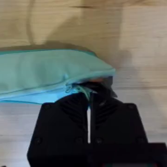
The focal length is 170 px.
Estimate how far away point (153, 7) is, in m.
0.25
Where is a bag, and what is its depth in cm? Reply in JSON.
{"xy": [29, 73], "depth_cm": 20.7}
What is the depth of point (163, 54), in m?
0.28
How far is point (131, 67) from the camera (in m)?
0.28
